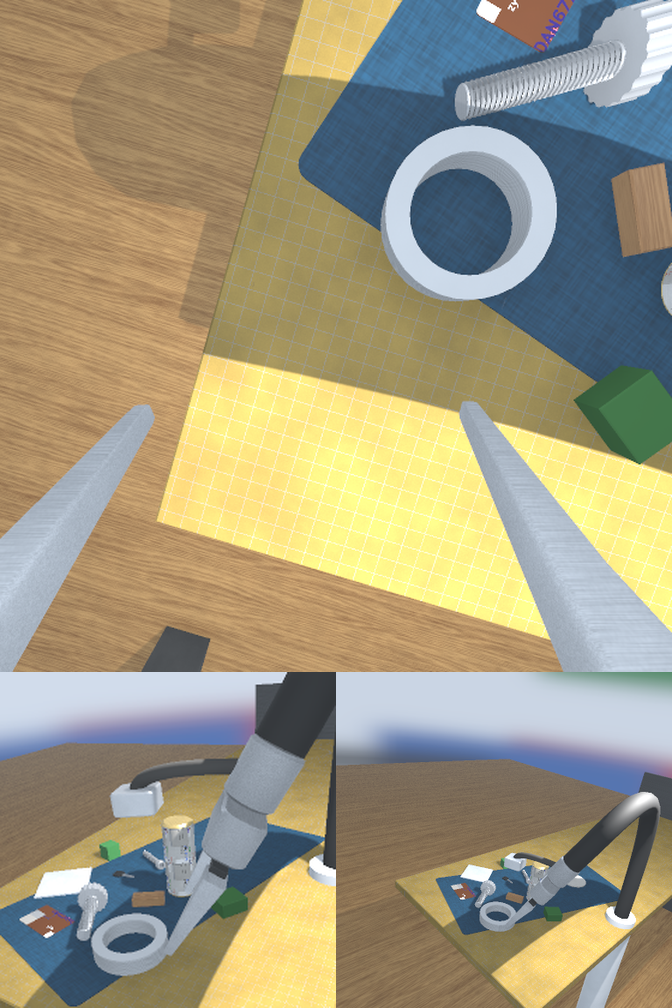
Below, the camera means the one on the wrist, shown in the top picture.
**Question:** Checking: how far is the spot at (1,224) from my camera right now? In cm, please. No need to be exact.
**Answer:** 85 cm

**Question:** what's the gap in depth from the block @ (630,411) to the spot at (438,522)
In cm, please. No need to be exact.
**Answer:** 3 cm

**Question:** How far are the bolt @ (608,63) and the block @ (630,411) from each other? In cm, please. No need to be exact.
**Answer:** 21 cm

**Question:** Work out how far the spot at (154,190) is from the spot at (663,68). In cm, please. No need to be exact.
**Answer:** 95 cm

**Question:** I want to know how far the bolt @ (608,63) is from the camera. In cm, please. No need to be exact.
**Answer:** 19 cm

